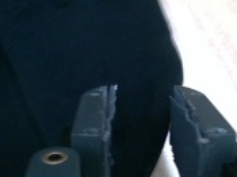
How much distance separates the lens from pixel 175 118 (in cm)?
9.4

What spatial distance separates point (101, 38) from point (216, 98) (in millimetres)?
67

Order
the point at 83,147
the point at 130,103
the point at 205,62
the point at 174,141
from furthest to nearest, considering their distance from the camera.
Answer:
the point at 205,62
the point at 130,103
the point at 174,141
the point at 83,147

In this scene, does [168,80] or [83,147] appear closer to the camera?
[83,147]

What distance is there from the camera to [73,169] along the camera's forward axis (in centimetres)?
6.6

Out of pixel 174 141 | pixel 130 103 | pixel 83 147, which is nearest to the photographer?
pixel 83 147

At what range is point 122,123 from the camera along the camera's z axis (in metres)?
0.124

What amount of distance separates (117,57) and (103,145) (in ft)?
0.272

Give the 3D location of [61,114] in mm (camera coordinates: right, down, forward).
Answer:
(-26, 12, 135)

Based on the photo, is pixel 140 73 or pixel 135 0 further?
pixel 135 0

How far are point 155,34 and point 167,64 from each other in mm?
23

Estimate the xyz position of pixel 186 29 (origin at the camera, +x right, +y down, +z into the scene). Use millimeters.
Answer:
(37, -33, 162)

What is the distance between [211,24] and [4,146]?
0.402 feet

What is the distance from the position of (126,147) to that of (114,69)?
4.4 cm

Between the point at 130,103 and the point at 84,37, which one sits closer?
the point at 130,103

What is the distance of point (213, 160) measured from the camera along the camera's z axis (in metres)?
0.073

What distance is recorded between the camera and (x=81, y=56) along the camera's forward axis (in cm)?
15.5

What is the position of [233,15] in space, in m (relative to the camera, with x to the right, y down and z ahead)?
(0.064, -0.040, 0.163)

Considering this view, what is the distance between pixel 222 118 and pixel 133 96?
5.8 centimetres

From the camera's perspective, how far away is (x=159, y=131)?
122 mm

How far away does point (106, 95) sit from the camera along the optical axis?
0.317ft

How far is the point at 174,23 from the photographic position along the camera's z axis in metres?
0.164

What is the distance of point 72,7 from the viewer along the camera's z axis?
17.0 centimetres
